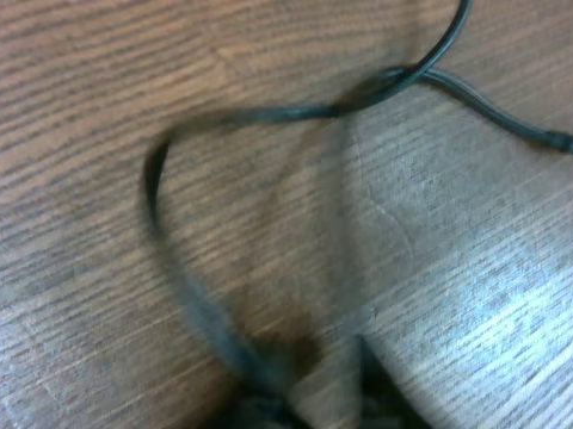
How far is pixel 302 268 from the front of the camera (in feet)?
0.34

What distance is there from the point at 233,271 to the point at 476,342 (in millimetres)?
79

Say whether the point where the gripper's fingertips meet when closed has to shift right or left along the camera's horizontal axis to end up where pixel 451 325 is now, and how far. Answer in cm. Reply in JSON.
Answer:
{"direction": "right", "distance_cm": 4.3}

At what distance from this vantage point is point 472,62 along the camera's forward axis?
4.74 inches

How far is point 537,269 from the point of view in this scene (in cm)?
12.3

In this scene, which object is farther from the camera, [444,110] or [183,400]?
[444,110]

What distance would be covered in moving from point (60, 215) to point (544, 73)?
0.15 meters

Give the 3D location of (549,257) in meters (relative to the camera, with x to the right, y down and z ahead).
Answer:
(0.090, 0.015, 0.124)

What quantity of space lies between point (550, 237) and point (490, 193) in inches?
1.16

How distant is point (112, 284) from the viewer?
3.71 inches

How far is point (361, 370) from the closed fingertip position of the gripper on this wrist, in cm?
2.1

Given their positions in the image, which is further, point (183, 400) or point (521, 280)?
point (521, 280)

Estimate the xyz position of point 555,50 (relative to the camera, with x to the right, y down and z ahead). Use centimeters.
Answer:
(9.6, -5.9, 12.9)

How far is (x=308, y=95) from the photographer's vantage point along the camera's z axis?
107 mm

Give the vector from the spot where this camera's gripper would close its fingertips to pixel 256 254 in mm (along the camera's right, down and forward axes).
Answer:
(-16, -24, 7)

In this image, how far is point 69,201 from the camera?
0.09m

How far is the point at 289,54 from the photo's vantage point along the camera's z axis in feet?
0.35

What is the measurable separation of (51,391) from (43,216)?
0.129 ft

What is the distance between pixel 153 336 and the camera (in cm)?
9.6

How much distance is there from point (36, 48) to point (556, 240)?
0.16 m

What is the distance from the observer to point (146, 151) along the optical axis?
0.10m

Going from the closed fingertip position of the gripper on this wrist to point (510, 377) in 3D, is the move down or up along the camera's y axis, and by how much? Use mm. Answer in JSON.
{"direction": "down", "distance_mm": 19}

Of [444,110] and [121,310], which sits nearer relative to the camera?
[121,310]

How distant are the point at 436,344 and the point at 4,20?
13.8cm

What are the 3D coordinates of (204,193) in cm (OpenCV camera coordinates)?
(-2.0, -0.5, 10.0)
